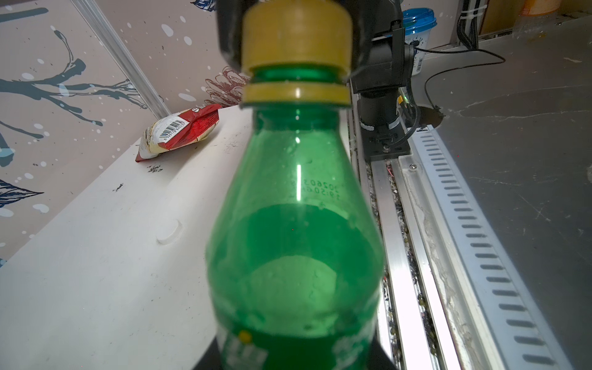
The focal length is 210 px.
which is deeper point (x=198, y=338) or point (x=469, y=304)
point (x=198, y=338)

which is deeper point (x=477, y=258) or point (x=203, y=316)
point (x=203, y=316)

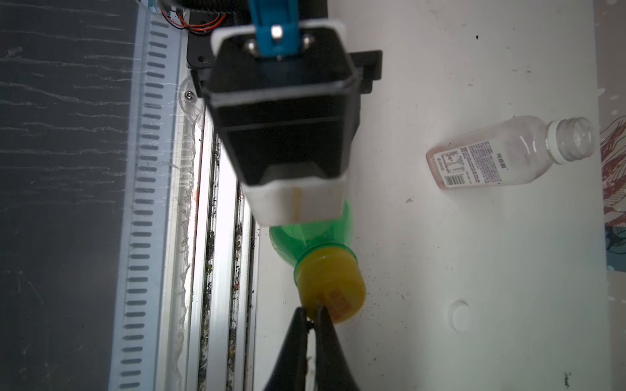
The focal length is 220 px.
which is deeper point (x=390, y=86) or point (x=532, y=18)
point (x=532, y=18)

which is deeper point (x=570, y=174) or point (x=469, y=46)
point (x=570, y=174)

